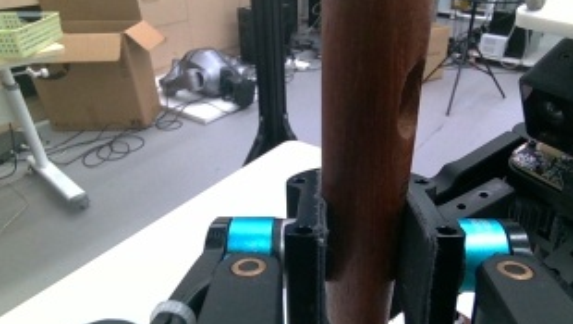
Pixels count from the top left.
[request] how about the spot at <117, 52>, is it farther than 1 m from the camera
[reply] yes
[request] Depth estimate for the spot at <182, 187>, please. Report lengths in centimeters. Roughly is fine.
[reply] Looks like 181 cm.
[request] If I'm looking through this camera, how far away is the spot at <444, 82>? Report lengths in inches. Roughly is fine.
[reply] Looks like 114 in.
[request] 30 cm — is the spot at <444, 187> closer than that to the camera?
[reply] yes
